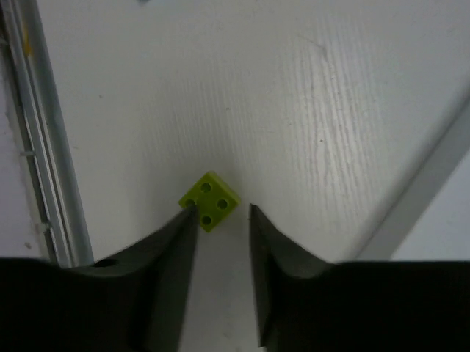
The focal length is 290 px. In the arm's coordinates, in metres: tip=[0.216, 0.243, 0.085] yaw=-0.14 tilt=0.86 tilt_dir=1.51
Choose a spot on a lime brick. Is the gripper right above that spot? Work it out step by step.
Lime brick: pixel (214, 198)
Where the gripper would land: (233, 201)
Gap right in the picture ≈ -0.013 m
Gap up in the picture ≈ 0.002 m
Picture right, in the arm's axes = (cos(yaw), sin(yaw)) = (cos(-0.14), sin(-0.14)) = (0.990, -0.140)
Picture up, in the arm's axes = (-sin(yaw), cos(yaw)) = (0.140, 0.990)
Move = gap right · picture right + gap up · picture up = -0.013 · (0.990, -0.140) + 0.002 · (0.140, 0.990) = (-0.013, 0.004) m
New position = tip + move = (0.216, 0.243) + (-0.013, 0.004) = (0.203, 0.247) m
Distance to move = √((-0.013)² + 0.004²) = 0.014 m
Lined up (within 0.02 m)? 0.014 < 0.02, so yes
